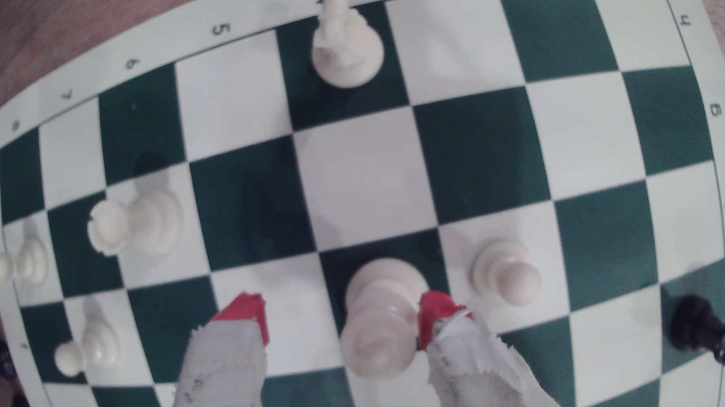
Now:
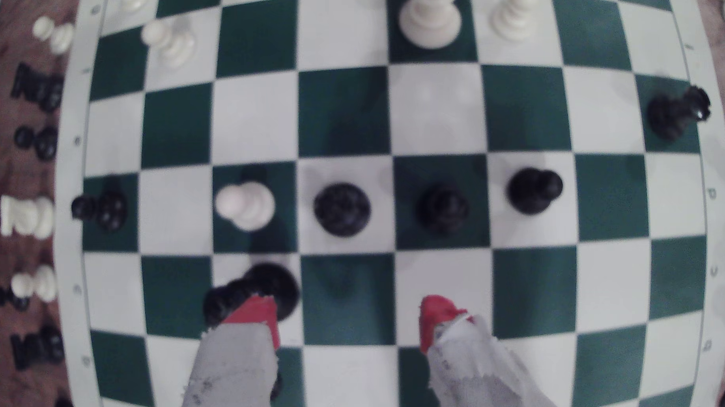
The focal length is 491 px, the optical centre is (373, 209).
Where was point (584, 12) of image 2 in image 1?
[601, 220]
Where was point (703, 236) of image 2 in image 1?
out of view
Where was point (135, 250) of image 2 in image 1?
out of view
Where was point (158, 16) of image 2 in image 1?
[65, 295]
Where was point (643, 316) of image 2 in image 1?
out of view
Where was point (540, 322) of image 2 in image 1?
out of view
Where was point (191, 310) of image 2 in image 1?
out of view
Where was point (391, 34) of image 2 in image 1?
[340, 326]
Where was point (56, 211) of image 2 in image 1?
out of view
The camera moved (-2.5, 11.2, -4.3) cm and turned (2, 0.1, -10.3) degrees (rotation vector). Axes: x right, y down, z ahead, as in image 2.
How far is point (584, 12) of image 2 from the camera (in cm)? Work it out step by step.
Match in image 1: (601, 220)
Lens distortion: too large to triangulate
Estimated depth ≈ 18.5 cm
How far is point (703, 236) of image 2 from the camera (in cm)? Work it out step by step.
Match in image 1: out of view, so can't triangulate
Estimated depth ≈ 17.8 cm
